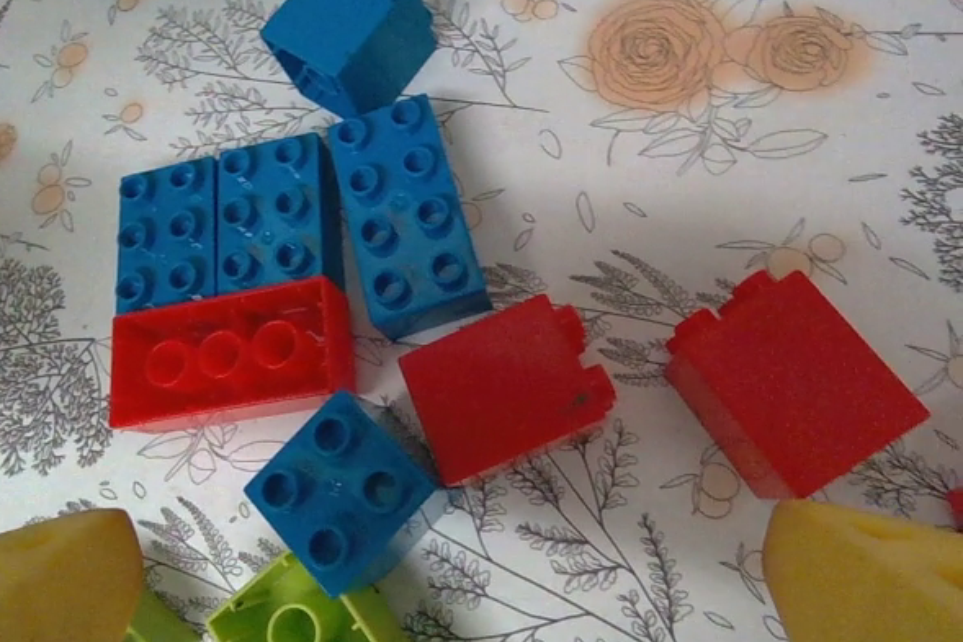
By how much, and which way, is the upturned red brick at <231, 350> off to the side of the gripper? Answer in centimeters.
5.8 cm left
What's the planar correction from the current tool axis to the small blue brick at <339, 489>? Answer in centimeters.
2.3 cm left, 2.4 cm down
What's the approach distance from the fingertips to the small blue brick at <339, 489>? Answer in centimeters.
approx. 3.7 cm
